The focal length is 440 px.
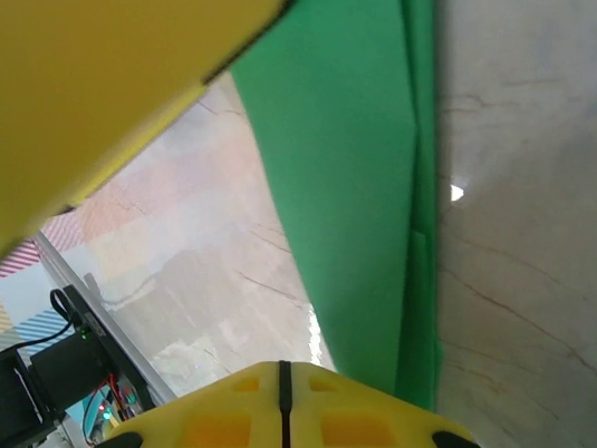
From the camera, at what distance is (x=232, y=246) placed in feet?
0.423

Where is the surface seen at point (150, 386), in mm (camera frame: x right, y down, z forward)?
(-126, 138, 367)

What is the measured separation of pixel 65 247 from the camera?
40.4 centimetres

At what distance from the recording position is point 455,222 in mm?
67

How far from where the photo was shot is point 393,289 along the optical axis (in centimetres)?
8.0

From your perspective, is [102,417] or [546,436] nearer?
[546,436]

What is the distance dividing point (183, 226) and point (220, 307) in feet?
0.105

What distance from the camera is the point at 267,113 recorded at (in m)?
0.085

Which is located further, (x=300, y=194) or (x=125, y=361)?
(x=125, y=361)

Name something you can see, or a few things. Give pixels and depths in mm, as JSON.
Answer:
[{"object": "green paper", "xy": [339, 173], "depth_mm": 77}]

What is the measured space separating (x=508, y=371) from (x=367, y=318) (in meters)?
0.027

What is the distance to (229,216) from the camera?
123 millimetres

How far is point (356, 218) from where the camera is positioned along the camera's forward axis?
0.079 metres

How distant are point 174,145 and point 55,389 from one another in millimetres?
361

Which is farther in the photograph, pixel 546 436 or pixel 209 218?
pixel 209 218

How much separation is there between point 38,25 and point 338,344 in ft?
0.286

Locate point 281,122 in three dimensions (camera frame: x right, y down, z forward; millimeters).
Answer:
(-3, -19, 83)

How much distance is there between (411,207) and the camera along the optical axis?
70 millimetres
